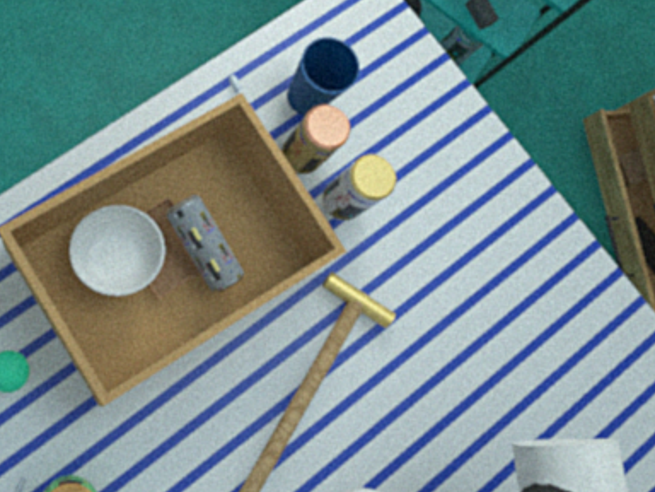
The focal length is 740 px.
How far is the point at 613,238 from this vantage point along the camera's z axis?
204.0cm

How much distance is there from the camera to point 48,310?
875 mm

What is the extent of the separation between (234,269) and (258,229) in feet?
0.351

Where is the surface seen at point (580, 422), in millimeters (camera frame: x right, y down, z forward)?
(366, 264, 1225)

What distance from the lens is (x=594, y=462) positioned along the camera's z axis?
84.7 cm

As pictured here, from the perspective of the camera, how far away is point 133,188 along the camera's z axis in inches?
41.84

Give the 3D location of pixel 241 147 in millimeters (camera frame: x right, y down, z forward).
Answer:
(-128, -145, 1098)

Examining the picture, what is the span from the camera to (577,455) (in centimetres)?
84.7

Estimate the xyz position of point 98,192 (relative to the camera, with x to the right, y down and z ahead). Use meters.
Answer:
(-0.311, -0.074, 0.979)

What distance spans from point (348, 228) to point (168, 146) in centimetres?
32.0

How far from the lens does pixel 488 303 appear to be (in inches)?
47.93

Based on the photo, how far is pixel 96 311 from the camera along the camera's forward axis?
3.304 ft

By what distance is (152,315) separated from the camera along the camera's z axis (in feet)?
3.391

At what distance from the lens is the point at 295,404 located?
105.7 cm
